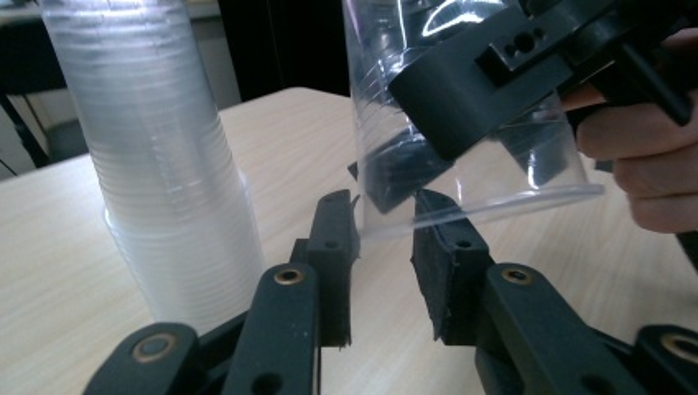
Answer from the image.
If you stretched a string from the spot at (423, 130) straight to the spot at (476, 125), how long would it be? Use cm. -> 1.3
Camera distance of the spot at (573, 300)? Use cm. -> 23.9
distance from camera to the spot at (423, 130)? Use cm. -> 8.9
